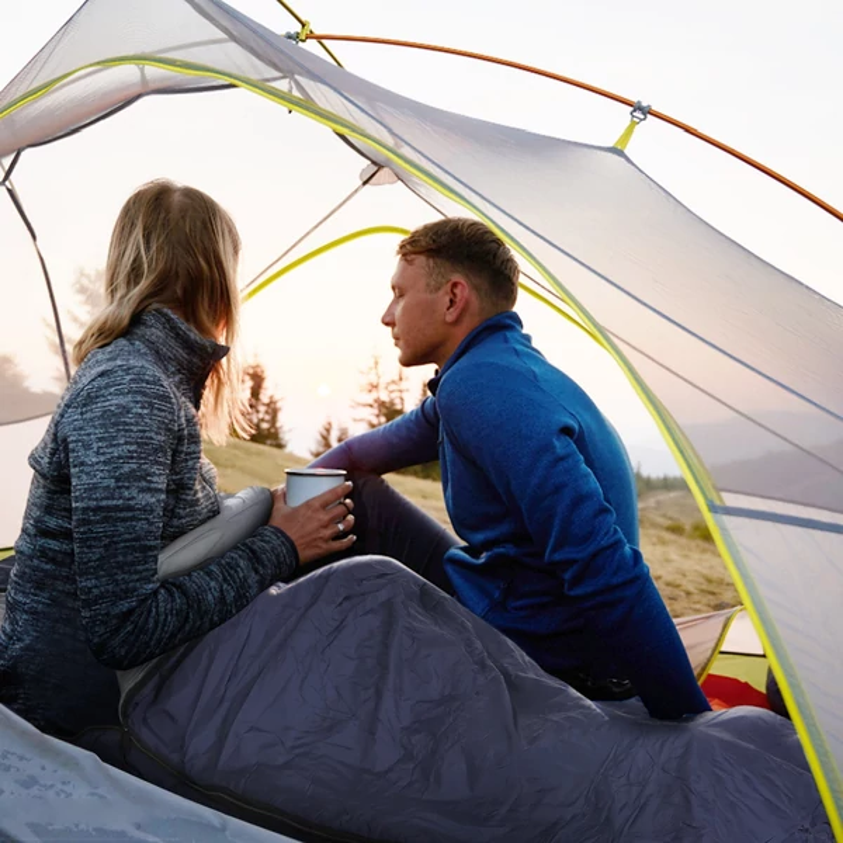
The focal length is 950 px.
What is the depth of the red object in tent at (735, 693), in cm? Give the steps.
Edges: (704, 692), (764, 692)
True span ~ 12.3 cm
Apparent span = 764 - 704 = 60 px
Depth = focal length * true span / apparent span = 950 * 12.3 / 60 = 194.8 cm
